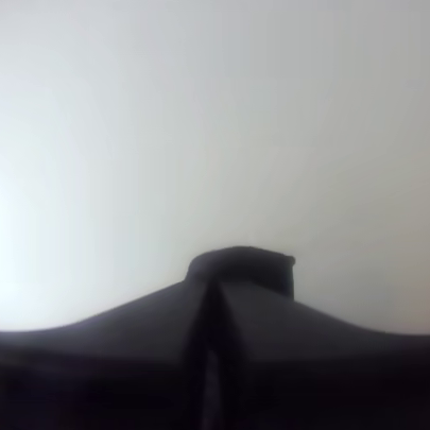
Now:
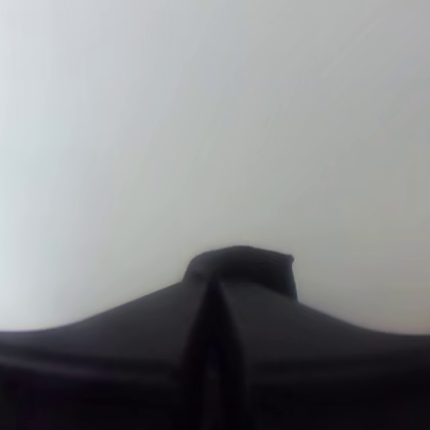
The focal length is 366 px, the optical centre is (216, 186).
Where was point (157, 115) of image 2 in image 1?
[236, 222]
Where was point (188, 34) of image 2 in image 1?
[258, 163]
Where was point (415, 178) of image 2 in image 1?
[421, 264]
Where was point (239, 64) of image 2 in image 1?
[297, 188]
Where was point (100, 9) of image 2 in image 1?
[185, 135]
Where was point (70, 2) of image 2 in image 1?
[158, 126]
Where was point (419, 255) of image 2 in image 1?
[421, 315]
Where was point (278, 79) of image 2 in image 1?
[325, 199]
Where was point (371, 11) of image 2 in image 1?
[398, 142]
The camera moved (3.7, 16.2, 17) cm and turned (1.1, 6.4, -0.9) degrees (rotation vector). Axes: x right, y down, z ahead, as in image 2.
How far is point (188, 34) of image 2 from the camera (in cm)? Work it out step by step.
In image 1: (258, 163)
Lens distortion: too large to triangulate
Depth ≈ 42.0 cm
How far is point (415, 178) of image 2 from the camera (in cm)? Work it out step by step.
In image 1: (421, 264)
Lens distortion: too large to triangulate
Depth ≈ 41.3 cm
